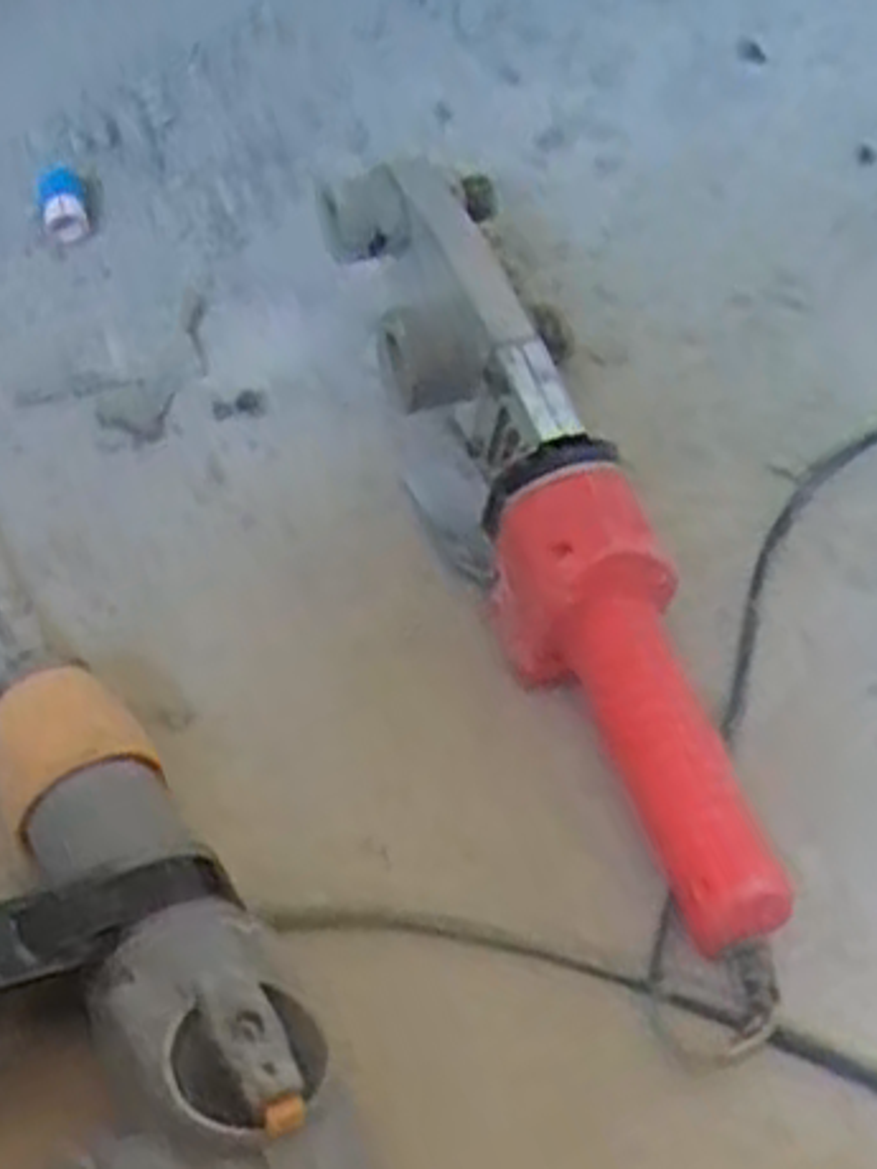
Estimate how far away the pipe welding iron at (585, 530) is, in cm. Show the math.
Edge pixels: (368, 167), (769, 1007)
Actual size across the line of sight ≈ 33.5 cm
Size in pixels = sqrt((769 - 368)^2 + (1007 - 167)^2) = 931 px
Focal length ≈ 1600 px
Depth = focal length * actual size / size in pixels = 1600 * 33.5 / 931 = 57.6 cm
